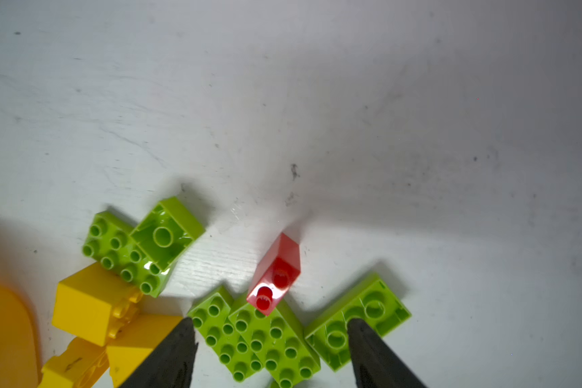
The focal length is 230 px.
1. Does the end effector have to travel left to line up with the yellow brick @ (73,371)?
Yes.
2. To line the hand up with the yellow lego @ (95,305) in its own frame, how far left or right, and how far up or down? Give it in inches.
Left by 4.4 in, down by 1.4 in.
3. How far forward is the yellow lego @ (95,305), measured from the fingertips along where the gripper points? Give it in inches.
1.6 in.
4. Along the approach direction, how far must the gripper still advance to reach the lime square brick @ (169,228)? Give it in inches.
2.4 in.
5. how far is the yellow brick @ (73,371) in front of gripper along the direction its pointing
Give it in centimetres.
2.0 cm.
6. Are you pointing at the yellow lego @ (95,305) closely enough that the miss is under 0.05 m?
No.
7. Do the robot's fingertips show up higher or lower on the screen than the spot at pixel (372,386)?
Higher.
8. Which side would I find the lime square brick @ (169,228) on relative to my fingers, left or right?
Left.
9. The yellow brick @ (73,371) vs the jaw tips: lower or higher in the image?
Lower.
